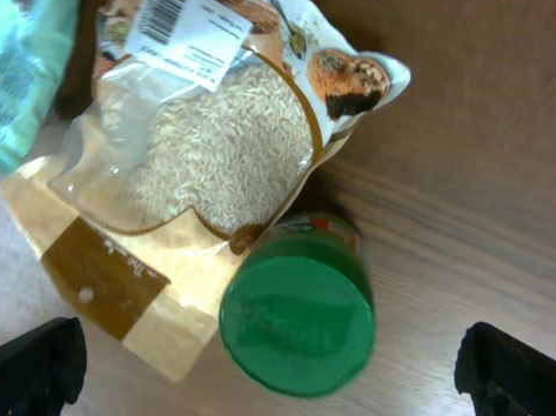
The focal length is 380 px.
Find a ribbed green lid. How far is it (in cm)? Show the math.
Position in the image: (296, 312)
Endpoints: (220, 322), (371, 308)
Size in pixels = √((371 − 220)² + (322 − 308)²) = 152 px
True size ≈ 6.3 cm
Distance = focal length × true size / size in pixels = 380 × 6.3 / 152 = 15.8 cm
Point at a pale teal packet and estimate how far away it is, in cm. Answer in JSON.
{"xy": [4, 34], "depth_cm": 21.0}
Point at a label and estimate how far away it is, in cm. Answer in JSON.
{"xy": [187, 35], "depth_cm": 18.3}
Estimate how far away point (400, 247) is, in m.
0.223
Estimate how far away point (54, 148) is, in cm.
25.8
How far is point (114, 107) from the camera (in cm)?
19.9
